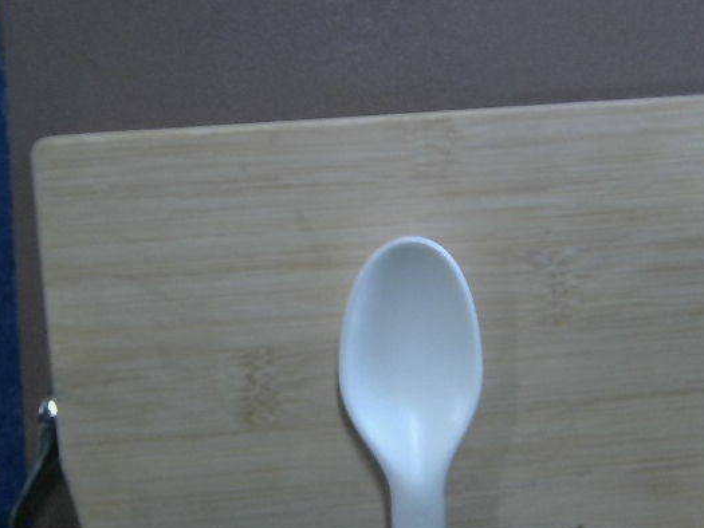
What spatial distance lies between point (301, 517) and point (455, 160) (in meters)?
0.10

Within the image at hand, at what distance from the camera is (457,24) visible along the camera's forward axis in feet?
0.52

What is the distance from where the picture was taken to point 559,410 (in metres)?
0.15

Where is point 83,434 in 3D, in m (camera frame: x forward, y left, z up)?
(0.153, 0.064, -0.041)

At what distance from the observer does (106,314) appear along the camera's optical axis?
0.15m

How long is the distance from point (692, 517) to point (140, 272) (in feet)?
0.49

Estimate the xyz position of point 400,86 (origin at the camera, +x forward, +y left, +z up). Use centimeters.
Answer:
(15.9, -1.3, 4.6)

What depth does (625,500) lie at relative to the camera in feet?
0.51

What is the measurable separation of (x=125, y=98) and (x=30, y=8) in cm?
3.2

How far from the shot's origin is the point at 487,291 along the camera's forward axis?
0.15 m

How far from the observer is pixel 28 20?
6.21 inches

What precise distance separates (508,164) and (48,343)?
11.8cm

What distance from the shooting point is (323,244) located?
14.9cm

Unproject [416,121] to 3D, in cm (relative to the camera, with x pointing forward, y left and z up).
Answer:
(14.7, -1.5, 3.4)

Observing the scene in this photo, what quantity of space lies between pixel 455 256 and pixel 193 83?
0.08 m

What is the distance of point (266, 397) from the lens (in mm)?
152

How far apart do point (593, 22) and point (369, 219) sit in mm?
80

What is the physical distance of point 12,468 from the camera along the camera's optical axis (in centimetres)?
16.7
